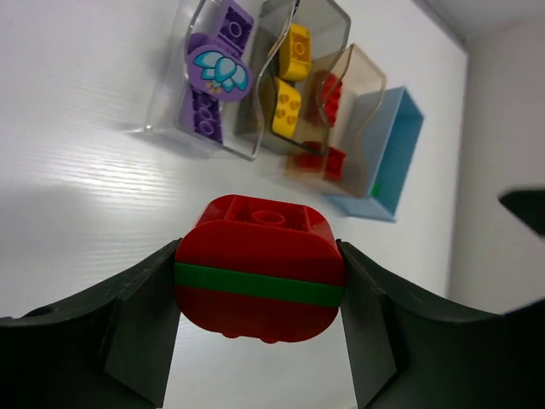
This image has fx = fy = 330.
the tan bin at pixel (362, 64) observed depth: 15.6 inches.
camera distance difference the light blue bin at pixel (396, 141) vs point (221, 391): 5.1 inches.
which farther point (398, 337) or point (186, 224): Point (186, 224).
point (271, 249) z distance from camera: 4.6 inches.
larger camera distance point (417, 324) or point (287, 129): Point (287, 129).
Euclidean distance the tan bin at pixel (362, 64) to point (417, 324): 15.5 inches.
